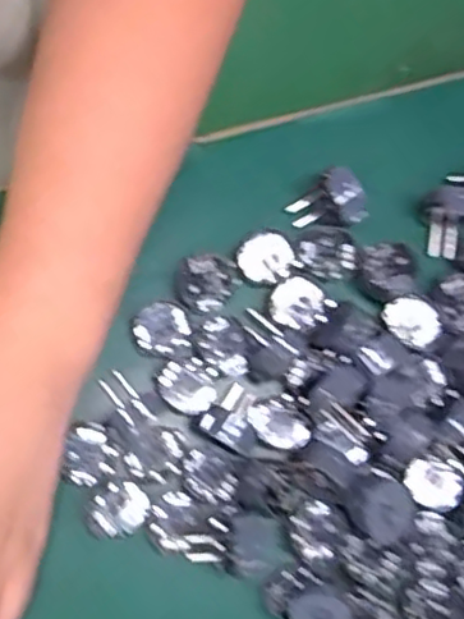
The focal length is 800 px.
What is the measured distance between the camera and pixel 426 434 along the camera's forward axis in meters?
0.380

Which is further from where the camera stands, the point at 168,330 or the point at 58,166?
the point at 168,330

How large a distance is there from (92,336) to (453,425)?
169mm

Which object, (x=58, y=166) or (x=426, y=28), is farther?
(x=426, y=28)

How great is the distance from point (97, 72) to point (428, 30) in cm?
128.8

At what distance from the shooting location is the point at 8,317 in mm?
313

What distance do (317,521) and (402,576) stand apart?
0.045 m

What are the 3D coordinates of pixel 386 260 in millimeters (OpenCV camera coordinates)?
(72, -23, 396)

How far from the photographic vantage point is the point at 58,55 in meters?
0.335

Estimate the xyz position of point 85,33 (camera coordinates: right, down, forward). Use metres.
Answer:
(-0.062, -0.116, 0.336)

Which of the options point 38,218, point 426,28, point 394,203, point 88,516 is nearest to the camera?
point 38,218

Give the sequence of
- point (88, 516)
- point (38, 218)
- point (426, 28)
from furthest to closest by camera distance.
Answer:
1. point (426, 28)
2. point (88, 516)
3. point (38, 218)

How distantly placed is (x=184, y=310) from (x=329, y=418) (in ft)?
0.274

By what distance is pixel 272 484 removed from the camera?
0.367 metres

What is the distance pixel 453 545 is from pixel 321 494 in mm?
64

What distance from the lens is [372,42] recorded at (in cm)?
156.3

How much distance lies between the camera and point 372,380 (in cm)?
37.0

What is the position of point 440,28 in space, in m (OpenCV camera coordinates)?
(0.359, -0.491, 1.478)

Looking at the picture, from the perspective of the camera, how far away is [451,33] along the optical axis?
1.458 metres

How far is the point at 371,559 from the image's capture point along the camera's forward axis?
14.77 inches

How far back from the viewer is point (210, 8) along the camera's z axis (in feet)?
1.169

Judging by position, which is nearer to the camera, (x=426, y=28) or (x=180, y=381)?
(x=180, y=381)

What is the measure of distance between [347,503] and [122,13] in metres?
0.236
